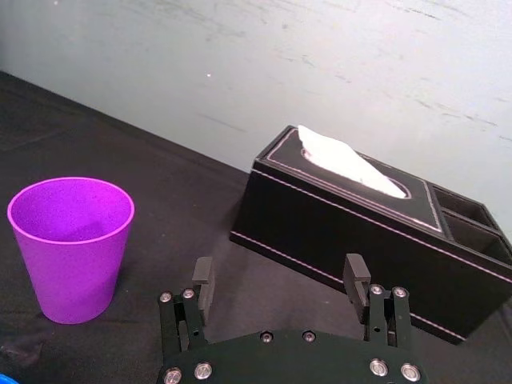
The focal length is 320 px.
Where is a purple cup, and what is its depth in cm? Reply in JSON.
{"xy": [70, 222], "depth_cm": 21.5}
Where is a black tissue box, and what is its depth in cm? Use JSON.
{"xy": [434, 243], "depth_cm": 25.0}
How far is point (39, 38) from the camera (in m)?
0.76
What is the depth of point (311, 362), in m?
0.11
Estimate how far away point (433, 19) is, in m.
0.51
